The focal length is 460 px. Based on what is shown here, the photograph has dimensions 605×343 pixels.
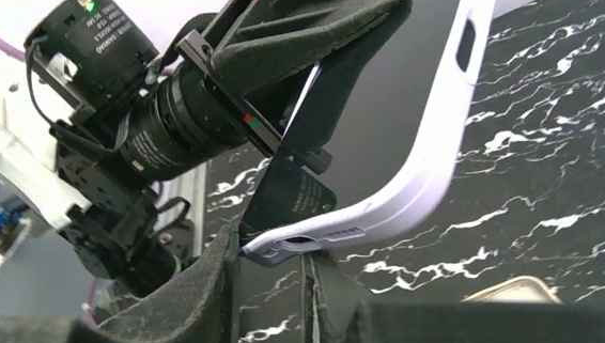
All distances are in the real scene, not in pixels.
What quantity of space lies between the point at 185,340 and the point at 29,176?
413mm

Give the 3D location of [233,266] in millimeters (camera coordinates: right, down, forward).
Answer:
(-18, 25, 122)

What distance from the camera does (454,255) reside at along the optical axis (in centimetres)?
40.4

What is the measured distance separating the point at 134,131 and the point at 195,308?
8.67 inches

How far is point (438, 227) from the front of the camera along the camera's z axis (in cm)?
43.4

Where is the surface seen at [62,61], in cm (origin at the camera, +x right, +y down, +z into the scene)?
(-13.2, -6.0, 25.3)

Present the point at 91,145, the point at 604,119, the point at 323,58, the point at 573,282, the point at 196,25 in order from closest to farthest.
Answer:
1. the point at 323,58
2. the point at 196,25
3. the point at 91,145
4. the point at 573,282
5. the point at 604,119

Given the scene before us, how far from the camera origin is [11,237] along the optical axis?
787mm

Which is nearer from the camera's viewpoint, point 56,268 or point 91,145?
point 91,145

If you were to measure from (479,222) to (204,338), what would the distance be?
14.93 inches

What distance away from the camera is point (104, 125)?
292mm

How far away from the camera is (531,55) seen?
576 mm

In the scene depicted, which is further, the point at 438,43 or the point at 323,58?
the point at 323,58

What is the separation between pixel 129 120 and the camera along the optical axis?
284 mm

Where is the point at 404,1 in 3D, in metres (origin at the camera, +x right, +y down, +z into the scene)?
(0.036, -0.059, 0.163)

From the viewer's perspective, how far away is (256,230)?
0.127 meters

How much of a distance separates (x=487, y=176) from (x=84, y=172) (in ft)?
1.179

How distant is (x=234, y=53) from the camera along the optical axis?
19.2 cm

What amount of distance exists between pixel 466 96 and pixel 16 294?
740 mm

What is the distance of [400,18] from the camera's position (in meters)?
0.157

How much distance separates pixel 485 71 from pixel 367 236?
0.549 metres

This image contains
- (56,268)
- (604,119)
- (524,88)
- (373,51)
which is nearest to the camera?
(373,51)

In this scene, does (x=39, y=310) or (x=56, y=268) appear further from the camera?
(x=56, y=268)
